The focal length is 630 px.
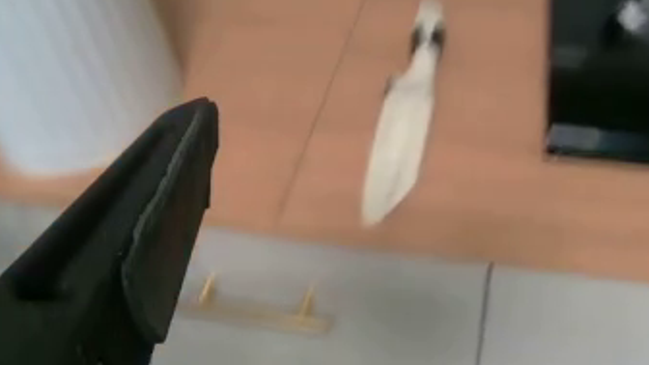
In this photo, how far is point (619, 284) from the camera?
1.374 ft

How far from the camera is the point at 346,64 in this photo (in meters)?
0.580

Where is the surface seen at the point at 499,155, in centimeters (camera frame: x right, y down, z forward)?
(14.1, -2.1, 49.3)

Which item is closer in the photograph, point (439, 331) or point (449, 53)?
point (439, 331)

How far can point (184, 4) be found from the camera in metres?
0.663

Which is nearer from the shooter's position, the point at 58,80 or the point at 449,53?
the point at 58,80

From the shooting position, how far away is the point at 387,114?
1.701 feet

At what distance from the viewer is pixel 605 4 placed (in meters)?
0.585

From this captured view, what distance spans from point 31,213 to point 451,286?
1.061 ft

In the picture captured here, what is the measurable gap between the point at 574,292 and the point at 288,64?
322mm

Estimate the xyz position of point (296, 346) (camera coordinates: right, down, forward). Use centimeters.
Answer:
(-1.6, 10.6, 42.7)

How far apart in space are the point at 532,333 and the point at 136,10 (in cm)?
36.1

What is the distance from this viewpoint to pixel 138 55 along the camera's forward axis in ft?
1.608

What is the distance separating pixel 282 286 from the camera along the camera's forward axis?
453mm

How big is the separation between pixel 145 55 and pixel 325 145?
15.5cm

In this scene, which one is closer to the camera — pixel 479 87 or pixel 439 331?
pixel 439 331

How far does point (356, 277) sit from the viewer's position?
45.1cm

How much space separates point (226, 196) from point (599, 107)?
0.316 m

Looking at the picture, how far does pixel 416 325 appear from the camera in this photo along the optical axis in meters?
0.424

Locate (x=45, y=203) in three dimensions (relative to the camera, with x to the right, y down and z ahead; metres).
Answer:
(-0.212, 0.015, 0.523)

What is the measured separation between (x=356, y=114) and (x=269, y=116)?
0.245ft
